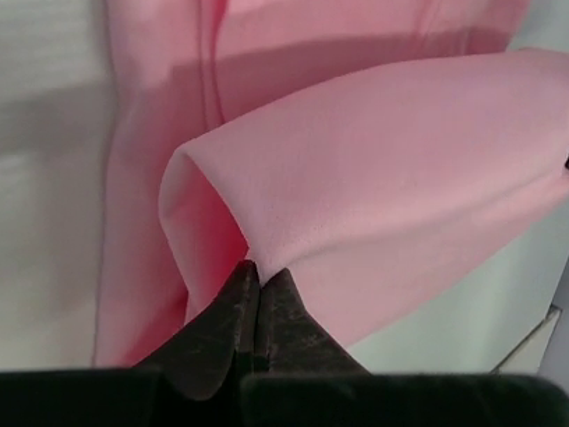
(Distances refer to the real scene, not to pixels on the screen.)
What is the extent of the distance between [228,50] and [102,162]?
5.4 centimetres

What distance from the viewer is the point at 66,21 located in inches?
5.76

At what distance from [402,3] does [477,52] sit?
7.8 cm

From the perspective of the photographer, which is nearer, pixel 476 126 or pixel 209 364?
pixel 209 364

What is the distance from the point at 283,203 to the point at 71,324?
100 millimetres

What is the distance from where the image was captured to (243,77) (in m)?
0.188

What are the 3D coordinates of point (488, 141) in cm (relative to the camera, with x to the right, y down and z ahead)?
(7.3, -2.5, 19.2)

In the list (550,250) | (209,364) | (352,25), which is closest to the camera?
(209,364)

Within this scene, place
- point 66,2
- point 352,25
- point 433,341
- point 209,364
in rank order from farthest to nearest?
point 433,341
point 352,25
point 66,2
point 209,364

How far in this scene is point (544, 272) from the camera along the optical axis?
2.165 feet

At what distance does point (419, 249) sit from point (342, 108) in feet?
0.207

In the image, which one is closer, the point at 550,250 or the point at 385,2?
the point at 385,2

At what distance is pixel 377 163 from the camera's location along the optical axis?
6.37 inches

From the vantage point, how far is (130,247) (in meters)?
0.188

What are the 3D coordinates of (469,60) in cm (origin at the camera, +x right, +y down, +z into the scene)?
(7.1, -5.8, 20.7)

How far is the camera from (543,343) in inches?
32.10

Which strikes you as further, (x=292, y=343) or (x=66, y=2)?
(x=66, y=2)

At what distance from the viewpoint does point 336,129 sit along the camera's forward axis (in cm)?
16.1

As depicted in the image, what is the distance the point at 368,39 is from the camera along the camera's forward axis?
0.728 ft

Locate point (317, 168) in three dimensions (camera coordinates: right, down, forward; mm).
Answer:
(9, -13, 151)

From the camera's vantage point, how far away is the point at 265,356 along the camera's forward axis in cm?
8.4

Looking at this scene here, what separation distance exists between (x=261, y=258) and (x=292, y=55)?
9.6 cm

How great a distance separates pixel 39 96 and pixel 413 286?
5.82 inches
